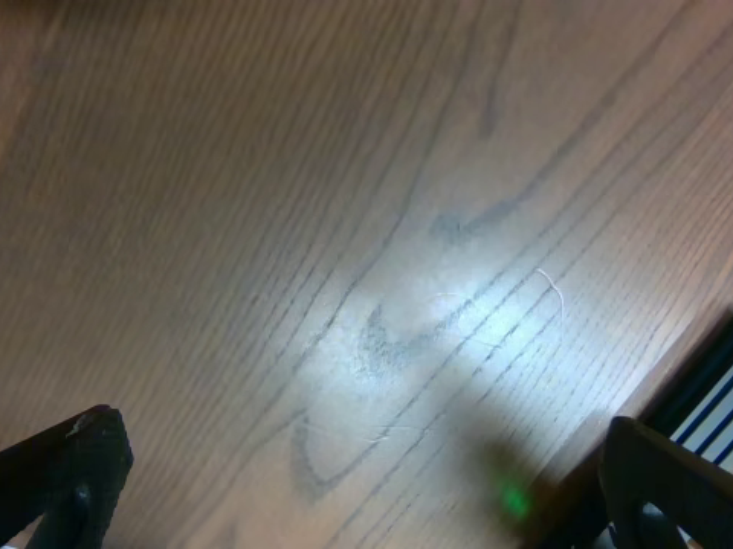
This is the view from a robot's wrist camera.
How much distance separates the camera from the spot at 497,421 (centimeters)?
29.7
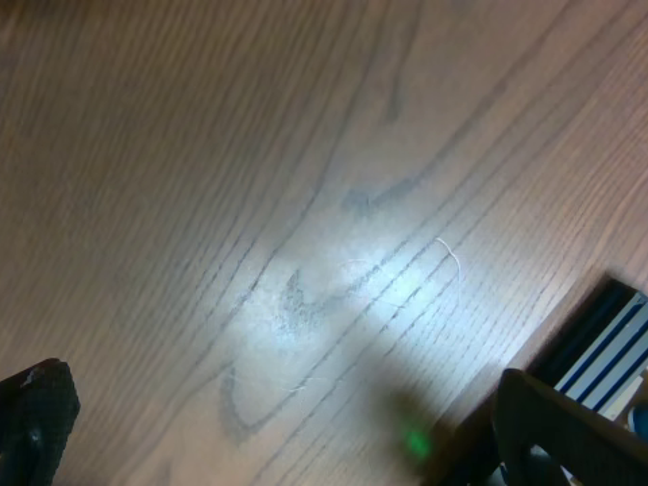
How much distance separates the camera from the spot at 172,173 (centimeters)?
21.6
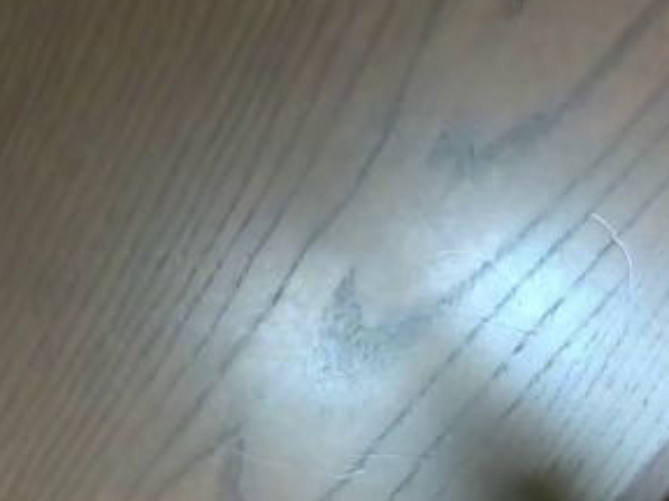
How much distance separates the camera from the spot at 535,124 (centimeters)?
24.9
